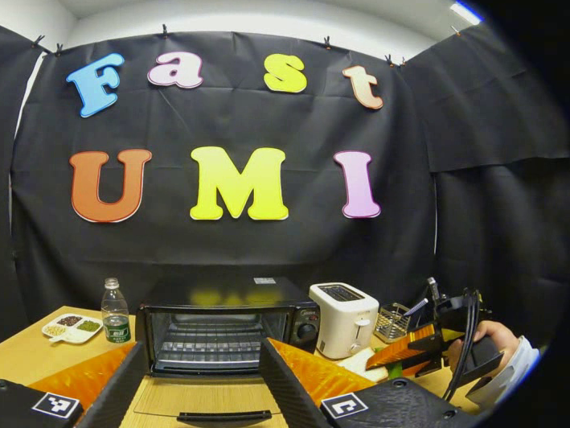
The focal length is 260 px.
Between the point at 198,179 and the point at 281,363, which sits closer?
the point at 281,363

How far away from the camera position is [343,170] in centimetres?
96.1

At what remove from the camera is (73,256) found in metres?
0.644

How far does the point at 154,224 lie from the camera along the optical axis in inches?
30.42

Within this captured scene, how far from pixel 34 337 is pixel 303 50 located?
1588 millimetres

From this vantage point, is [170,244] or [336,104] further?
[336,104]

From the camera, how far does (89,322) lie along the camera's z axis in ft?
1.633

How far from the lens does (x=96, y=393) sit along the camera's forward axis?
55 millimetres

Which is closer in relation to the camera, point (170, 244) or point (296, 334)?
point (296, 334)

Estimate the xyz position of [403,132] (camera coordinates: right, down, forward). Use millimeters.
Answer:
(562, -409, 1019)

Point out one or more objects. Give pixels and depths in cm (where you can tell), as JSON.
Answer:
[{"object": "black electric oven", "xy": [225, 323], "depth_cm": 58.9}, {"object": "small divided dish", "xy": [71, 328], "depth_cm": 42.9}, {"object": "water bottle", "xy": [114, 312]}, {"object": "white toaster", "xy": [343, 318], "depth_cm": 49.4}, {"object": "wire basket", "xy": [393, 321]}]

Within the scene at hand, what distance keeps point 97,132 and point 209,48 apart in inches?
25.44

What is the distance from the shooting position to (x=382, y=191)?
979 mm

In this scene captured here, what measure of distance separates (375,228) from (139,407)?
0.946 m

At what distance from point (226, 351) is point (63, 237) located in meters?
0.704

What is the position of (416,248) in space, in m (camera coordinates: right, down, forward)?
(0.566, 0.141, 0.971)

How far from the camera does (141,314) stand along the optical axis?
1.119 ft

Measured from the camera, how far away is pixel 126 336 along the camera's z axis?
1.342 feet
